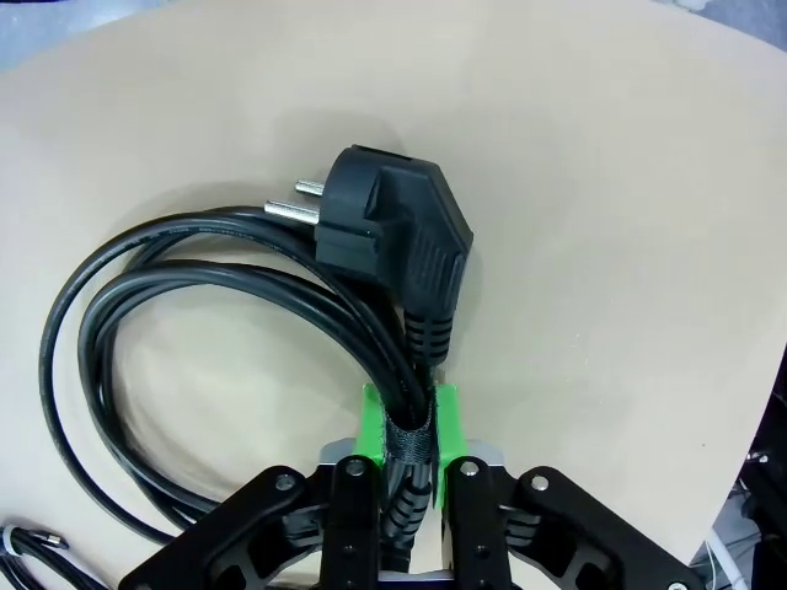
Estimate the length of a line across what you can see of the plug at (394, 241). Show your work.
Actual span ≈ 3.5 cm
Edges: (358, 278), (449, 187)
Apparent span = √((449 − 358)² + (278 − 187)²) = 129 px
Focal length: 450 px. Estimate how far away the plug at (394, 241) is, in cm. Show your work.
Distance = focal length × actual span / apparent span = 450 × 3.5 / 129 = 12.2 cm
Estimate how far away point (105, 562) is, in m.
0.206
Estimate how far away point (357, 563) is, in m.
0.072
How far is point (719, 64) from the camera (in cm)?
11.2
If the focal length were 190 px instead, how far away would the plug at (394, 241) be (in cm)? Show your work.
Distance = focal length × actual span / apparent span = 190 × 3.5 / 129 = 5.2 cm
